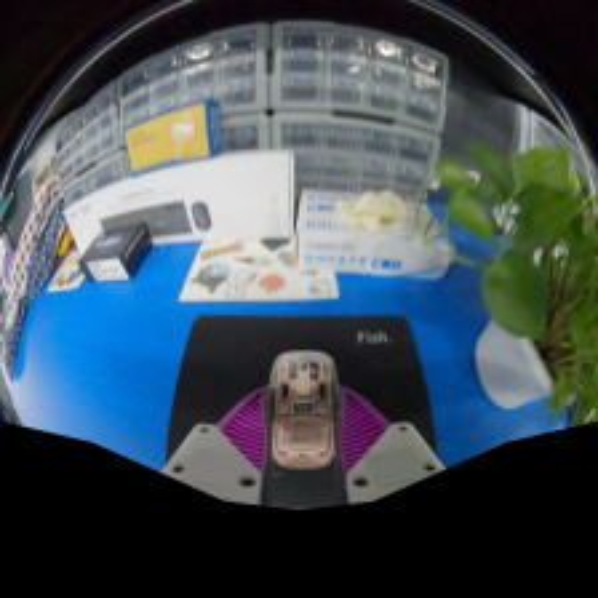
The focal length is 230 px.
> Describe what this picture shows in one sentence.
A gripper holds an opened computer mouse above a black mat on a blue surface, with boxes, clear storage drawers and a leafy plant around it.
> Checking: how far is the point at (436,236) from my camera right now, in inches?
About 11.0 inches
> depth from camera for the blue bench seen at (108,361)
I need it in inches.
About 8.5 inches
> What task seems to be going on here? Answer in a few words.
Handling an opened computer mouse
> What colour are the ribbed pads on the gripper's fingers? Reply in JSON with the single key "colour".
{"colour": "purple"}
